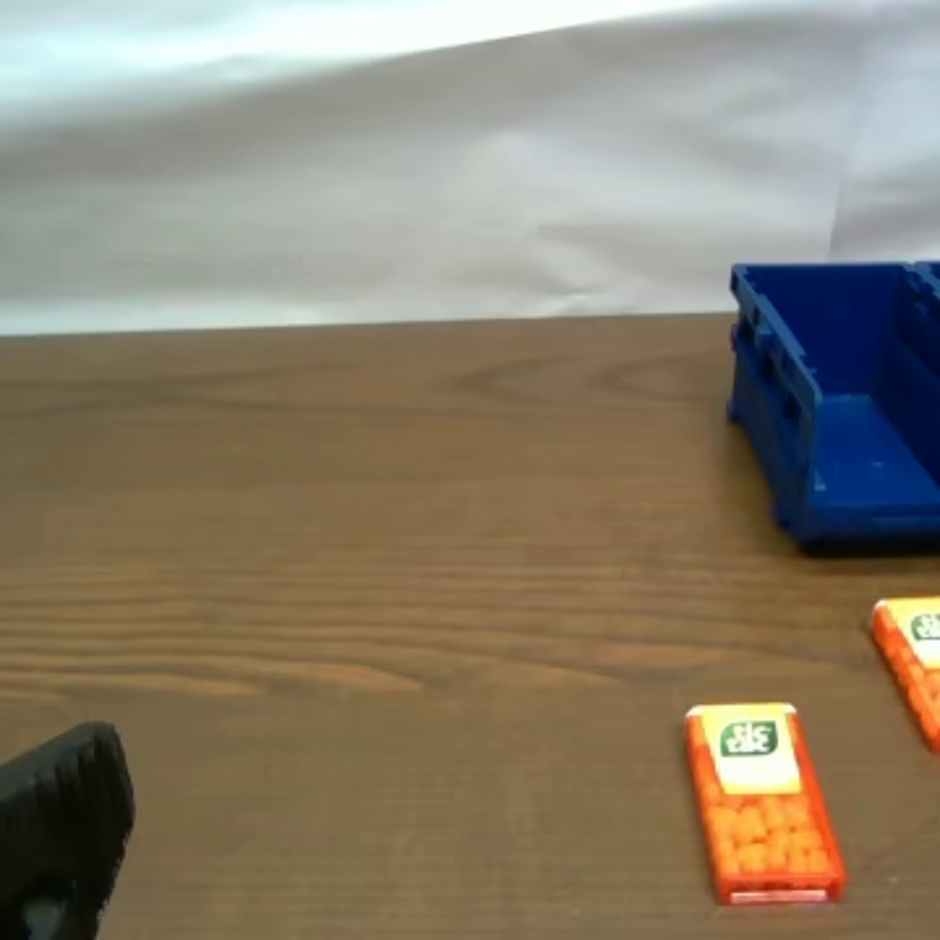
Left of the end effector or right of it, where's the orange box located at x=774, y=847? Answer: In the photo, the orange box located at x=774, y=847 is found to the right of the gripper.
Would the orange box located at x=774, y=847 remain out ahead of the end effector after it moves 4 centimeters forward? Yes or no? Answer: Yes.
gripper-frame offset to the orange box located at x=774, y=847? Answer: The hand-frame displacement from the fingertips to the orange box located at x=774, y=847 is 6.9 centimeters to the right, 13.7 centimeters down and 10.8 centimeters forward.
